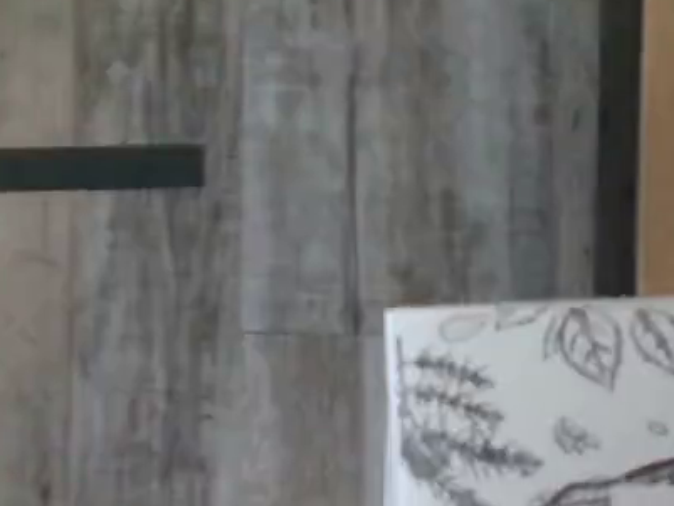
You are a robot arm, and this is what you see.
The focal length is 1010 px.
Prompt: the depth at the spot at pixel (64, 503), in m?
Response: 0.427 meters

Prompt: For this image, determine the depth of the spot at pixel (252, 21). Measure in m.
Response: 0.442 meters

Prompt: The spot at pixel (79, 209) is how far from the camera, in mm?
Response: 439 millimeters

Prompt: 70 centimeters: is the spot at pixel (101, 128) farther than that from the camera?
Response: no

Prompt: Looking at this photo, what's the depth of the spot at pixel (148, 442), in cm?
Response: 42.7 centimeters

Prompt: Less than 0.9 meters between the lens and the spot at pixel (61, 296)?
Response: yes

